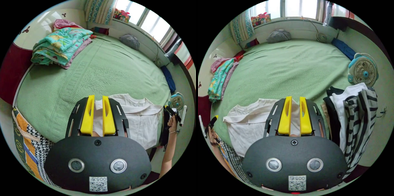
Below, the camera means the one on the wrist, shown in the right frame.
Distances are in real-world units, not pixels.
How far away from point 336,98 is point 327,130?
5.89 inches

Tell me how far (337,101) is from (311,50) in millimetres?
591

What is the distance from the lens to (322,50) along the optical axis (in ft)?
1.575

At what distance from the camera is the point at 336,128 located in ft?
0.485

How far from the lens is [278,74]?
313 mm

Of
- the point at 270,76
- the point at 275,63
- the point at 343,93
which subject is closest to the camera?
the point at 343,93

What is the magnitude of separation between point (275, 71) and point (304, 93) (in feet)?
0.756

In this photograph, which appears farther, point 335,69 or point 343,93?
point 335,69

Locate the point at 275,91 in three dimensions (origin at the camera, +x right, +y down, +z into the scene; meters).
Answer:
(-0.107, -0.037, 0.274)

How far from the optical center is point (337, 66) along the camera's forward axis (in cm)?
36.7

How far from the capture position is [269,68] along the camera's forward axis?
337 mm

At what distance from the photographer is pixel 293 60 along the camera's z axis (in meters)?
0.371

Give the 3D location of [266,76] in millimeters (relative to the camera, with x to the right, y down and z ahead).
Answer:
(-184, -143, 311)

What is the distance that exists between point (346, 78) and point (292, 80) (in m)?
0.397

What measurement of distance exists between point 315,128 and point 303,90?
0.232 metres

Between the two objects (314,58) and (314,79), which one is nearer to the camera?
(314,79)

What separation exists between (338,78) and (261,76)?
1.613 ft

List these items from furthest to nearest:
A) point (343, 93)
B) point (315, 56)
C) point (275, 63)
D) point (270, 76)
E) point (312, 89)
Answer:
point (315, 56) → point (275, 63) → point (270, 76) → point (312, 89) → point (343, 93)

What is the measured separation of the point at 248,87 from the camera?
0.920ft

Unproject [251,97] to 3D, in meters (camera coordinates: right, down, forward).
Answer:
(-0.250, -0.010, 0.257)

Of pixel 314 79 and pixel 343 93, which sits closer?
pixel 343 93

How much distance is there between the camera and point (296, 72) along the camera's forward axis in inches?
12.35

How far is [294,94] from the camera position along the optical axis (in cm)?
27.1
